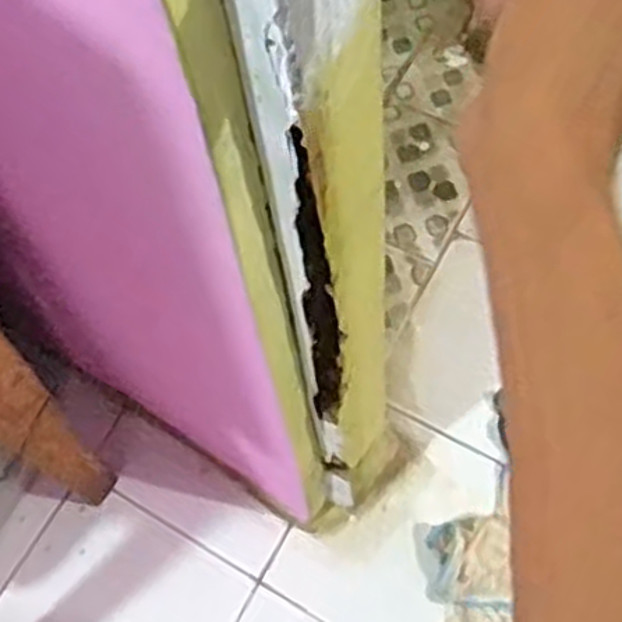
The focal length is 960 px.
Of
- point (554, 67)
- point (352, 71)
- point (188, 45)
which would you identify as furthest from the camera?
point (352, 71)

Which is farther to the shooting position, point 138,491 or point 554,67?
point 138,491

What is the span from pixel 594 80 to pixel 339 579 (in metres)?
1.089

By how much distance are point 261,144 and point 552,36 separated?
0.269m

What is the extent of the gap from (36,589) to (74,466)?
6.66 inches

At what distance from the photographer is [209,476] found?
4.434ft

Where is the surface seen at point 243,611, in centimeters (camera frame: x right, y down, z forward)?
(-9.1, 39.2, 128.8)

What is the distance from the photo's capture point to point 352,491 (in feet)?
4.287

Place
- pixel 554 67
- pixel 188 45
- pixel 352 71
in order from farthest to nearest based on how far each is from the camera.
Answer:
pixel 352 71, pixel 188 45, pixel 554 67

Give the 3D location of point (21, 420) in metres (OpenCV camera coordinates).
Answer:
(-0.308, 0.116, 1.014)

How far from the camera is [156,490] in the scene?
136.1 centimetres

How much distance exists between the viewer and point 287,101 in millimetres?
490

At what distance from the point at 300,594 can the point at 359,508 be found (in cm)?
13.5

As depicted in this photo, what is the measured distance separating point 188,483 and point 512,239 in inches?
43.64

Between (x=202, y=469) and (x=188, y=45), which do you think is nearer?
(x=188, y=45)

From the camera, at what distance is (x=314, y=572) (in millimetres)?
1302

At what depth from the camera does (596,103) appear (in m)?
0.294

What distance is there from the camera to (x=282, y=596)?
129.6 cm

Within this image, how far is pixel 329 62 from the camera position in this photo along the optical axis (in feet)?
1.636

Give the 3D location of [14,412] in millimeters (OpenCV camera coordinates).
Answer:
(-312, 106, 1000)

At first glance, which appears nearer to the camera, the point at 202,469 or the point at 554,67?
the point at 554,67

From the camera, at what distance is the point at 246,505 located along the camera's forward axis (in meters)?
1.341

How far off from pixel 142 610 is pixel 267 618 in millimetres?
170
